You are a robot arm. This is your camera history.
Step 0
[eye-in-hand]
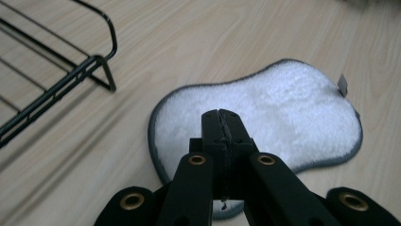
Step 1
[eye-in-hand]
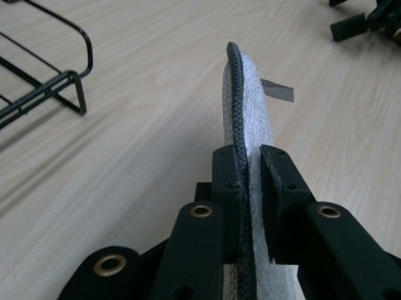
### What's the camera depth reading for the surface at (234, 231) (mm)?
Estimated at 79 mm.

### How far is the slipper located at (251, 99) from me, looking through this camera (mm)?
It's roughly 131 mm from the lens.

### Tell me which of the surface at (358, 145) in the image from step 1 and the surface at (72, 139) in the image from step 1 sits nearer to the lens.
The surface at (72, 139) in the image from step 1, it seems.

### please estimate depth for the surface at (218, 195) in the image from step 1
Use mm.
Estimated at 78 mm.

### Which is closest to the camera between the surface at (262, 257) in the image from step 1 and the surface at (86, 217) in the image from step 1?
Looks like the surface at (262, 257) in the image from step 1.

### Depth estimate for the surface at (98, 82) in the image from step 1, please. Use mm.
It's 230 mm away.

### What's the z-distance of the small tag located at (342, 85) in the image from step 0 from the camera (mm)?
Estimated at 197 mm.

